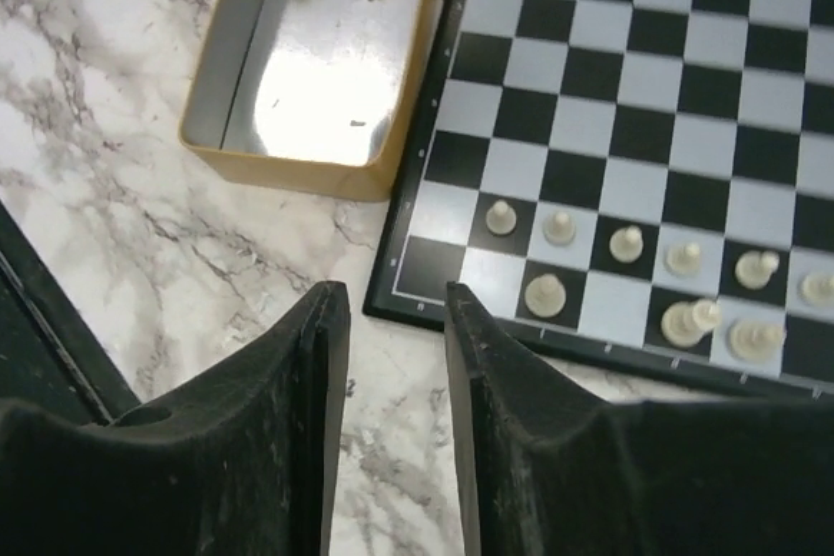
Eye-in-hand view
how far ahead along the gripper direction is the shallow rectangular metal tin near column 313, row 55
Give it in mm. 248 mm.
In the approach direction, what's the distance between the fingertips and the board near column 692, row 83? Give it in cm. 19.1 cm.
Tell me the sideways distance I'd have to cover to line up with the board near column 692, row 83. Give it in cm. 15.6 cm to the right.
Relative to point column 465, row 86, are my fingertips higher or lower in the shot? Lower.
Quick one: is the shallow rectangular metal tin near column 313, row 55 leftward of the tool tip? Yep.
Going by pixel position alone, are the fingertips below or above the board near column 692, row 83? Below.
